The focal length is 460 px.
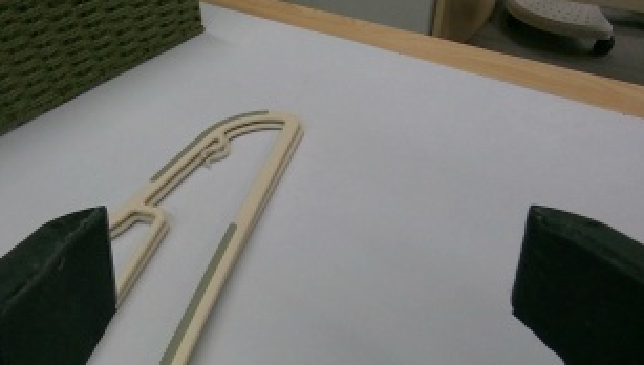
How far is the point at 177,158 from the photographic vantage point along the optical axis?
1.138 feet

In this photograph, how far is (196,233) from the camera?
29.5cm

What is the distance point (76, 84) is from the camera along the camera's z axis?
42.1 cm

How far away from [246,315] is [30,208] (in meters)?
0.19

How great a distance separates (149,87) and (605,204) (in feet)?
1.27

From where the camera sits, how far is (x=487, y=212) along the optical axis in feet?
1.02

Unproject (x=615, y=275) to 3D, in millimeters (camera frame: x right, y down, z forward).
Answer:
(47, 15, 78)

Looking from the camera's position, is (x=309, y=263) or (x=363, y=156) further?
(x=363, y=156)

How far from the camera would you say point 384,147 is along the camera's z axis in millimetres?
363

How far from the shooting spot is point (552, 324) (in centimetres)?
9.1

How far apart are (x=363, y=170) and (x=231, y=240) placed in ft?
0.38

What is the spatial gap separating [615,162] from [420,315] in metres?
0.20

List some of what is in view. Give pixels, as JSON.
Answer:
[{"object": "cream hanger", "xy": [233, 191]}]

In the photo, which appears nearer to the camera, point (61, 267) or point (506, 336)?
point (61, 267)

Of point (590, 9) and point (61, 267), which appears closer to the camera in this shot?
point (61, 267)

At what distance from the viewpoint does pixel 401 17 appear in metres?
1.55

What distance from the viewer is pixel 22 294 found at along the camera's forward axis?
58mm

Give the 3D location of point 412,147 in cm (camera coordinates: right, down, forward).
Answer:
(6.8, -2.6, 36.3)
